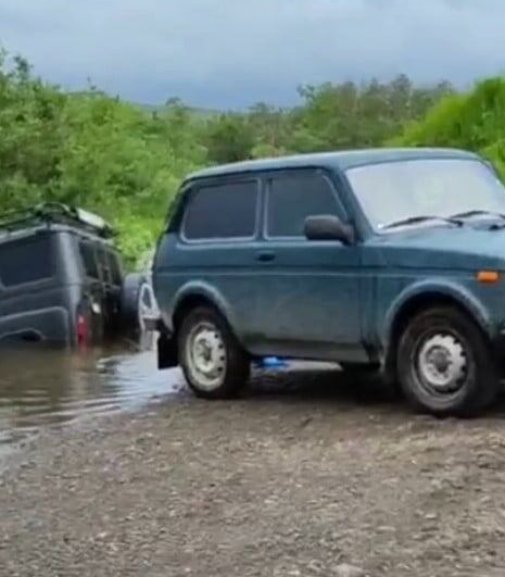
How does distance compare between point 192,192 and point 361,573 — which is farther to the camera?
point 192,192

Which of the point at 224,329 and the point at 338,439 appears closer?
the point at 338,439

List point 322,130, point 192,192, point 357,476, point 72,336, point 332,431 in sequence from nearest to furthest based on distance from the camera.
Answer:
point 357,476 → point 332,431 → point 192,192 → point 72,336 → point 322,130

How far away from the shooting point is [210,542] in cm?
821

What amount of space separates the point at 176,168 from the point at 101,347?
22.0 metres

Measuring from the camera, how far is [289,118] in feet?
212

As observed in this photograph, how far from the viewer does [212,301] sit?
43.7 feet

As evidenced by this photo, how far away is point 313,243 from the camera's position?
1248 cm

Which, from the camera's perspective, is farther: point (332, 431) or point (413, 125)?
point (413, 125)

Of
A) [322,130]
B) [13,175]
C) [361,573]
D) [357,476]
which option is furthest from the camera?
[322,130]

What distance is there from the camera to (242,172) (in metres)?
13.4

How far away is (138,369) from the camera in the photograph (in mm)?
17893

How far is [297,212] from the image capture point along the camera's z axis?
12812mm

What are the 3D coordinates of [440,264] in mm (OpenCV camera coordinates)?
(1295, -165, 11423)

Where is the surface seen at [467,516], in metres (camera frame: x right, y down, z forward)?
(1.06, 1.13, 8.23)

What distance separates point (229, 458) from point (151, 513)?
5.34 ft

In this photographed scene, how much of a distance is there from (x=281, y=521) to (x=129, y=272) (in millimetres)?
16882

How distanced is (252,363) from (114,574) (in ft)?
19.4

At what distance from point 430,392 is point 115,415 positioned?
3.34m

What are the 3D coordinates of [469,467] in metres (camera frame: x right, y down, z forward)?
(1.23, 1.02, 9.42)

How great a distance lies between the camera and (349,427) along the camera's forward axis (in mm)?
11615

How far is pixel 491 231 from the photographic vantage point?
11965 mm

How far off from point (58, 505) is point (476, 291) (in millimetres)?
3293
